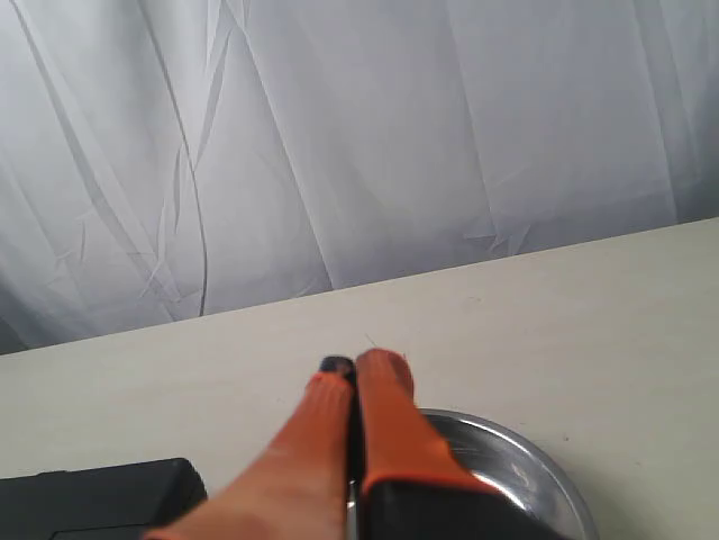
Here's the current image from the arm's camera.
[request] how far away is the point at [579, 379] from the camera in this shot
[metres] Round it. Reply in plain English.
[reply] The point at [579, 379] is at a depth of 0.47 metres.
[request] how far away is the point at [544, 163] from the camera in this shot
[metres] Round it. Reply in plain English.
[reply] The point at [544, 163] is at a depth of 0.71 metres.
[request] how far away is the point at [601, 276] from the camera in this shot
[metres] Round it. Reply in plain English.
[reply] The point at [601, 276] is at a depth of 0.60 metres.
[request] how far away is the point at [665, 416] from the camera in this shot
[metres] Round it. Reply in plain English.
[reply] The point at [665, 416] is at a depth of 0.41 metres.
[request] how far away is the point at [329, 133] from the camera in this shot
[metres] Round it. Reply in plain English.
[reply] The point at [329, 133] is at a depth of 0.73 metres.
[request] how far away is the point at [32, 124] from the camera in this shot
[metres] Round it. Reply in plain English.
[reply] The point at [32, 124] is at a depth of 0.78 metres.
